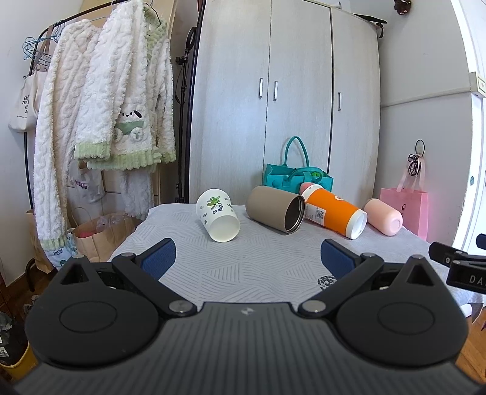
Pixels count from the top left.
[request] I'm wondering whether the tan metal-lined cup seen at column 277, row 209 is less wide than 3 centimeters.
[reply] Nope.
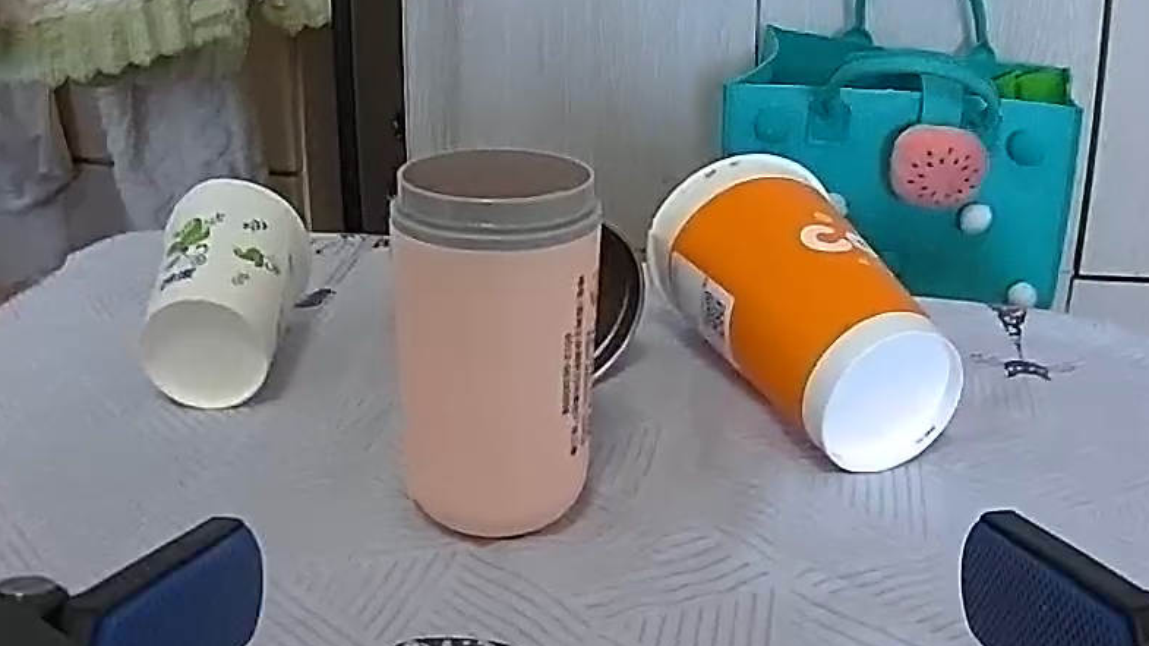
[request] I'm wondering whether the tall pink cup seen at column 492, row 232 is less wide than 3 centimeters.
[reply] Nope.
